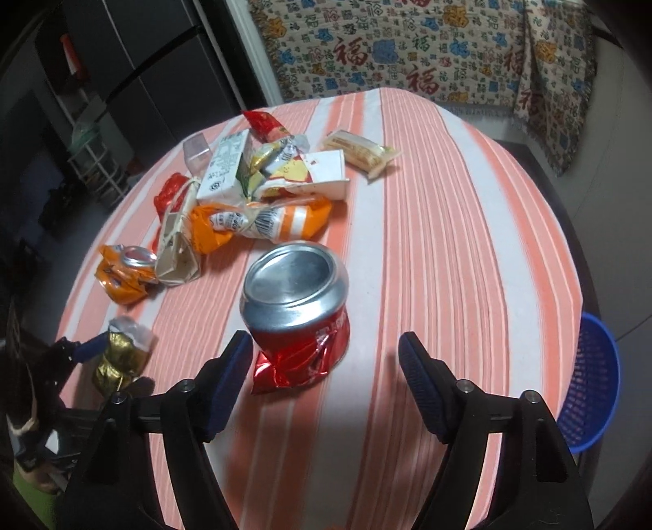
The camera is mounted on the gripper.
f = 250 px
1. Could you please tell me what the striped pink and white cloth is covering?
A table
2. Please give distance of the spot at pixel (272,315) from the wrapped bar near (359,153). In cm, please. Return JSON.
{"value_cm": 17.3}
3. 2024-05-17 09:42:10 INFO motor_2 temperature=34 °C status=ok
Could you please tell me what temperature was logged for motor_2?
The logged temperature for motor_2 was 34 °C.
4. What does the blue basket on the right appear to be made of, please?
Plastic
5. Between the spot at pixel (449,225) and the spot at pixel (414,181), how much farther out is the latter, in cm? Return JSON.
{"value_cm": 3.4}
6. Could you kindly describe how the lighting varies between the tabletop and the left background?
The tabletop is fairly well lit, while the left background is quite dark.
7. What's the distance from my viewpoint to the wrapped bar near (359,153), in cm? Return JSON.
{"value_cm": 20.9}
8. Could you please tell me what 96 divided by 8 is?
12
